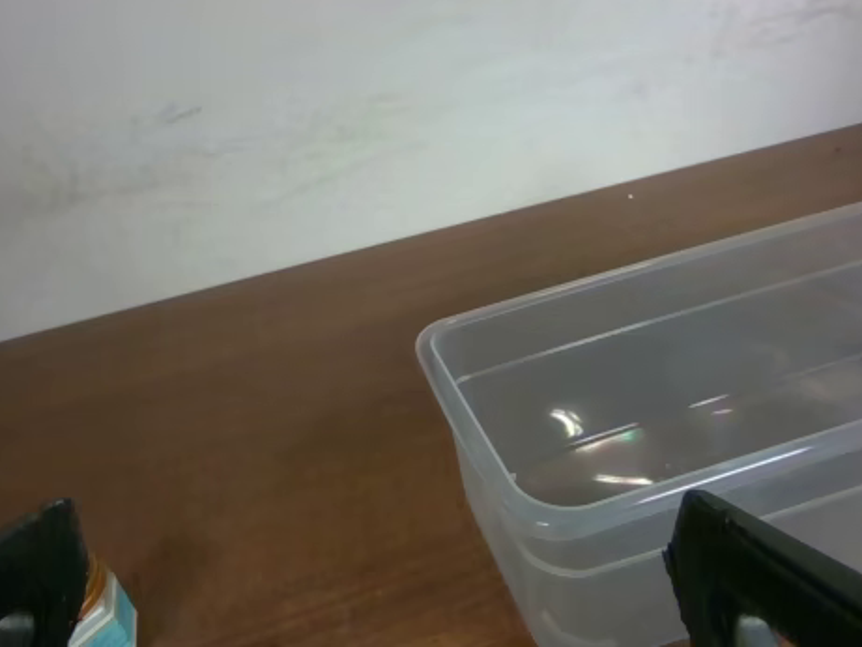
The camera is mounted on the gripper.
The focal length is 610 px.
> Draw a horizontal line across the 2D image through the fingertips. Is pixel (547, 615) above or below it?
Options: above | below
below
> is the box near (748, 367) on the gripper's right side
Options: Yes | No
Yes
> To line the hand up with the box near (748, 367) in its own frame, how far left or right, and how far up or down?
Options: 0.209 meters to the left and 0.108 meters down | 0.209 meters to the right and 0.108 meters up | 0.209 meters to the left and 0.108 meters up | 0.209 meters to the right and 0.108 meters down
0.209 meters to the right and 0.108 meters down
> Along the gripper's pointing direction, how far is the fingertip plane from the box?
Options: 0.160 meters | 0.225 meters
0.225 meters
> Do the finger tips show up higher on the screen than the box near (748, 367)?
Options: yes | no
no
